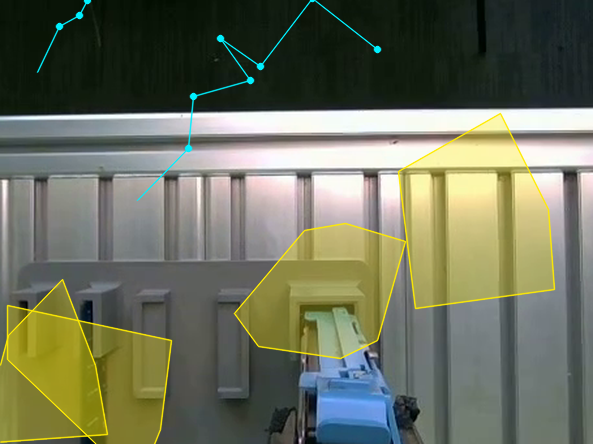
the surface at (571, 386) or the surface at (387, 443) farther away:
The surface at (571, 386)
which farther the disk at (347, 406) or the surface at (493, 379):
The surface at (493, 379)
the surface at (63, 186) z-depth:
30.4 cm
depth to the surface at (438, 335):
30.3 cm
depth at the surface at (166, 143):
30.3 cm
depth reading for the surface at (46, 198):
30.5 cm
